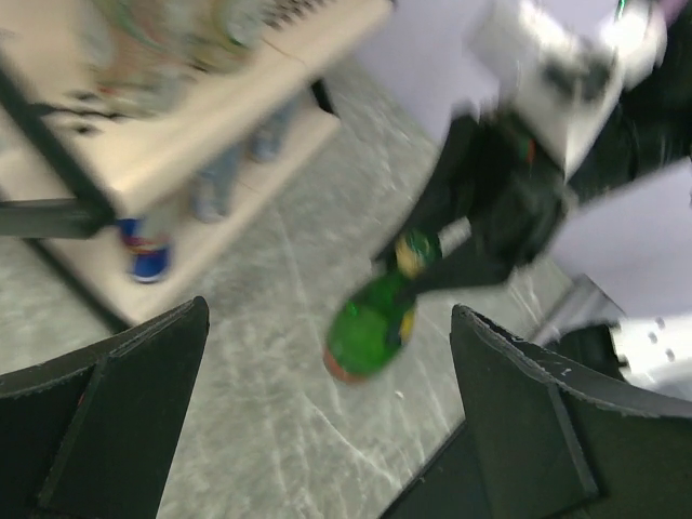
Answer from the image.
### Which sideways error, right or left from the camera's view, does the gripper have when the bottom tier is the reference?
right

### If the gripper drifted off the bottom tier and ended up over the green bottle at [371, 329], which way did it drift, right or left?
right

